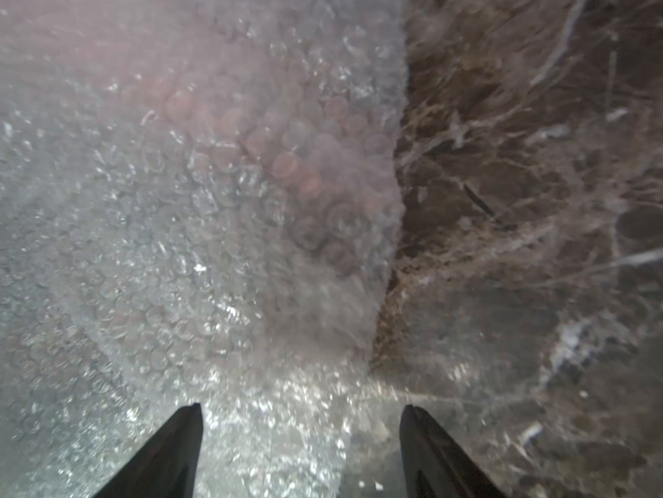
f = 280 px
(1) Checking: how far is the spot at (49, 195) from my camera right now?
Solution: 13.8 centimetres.
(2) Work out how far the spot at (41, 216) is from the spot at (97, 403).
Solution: 10.3 centimetres.
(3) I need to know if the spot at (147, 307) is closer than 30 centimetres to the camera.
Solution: Yes.
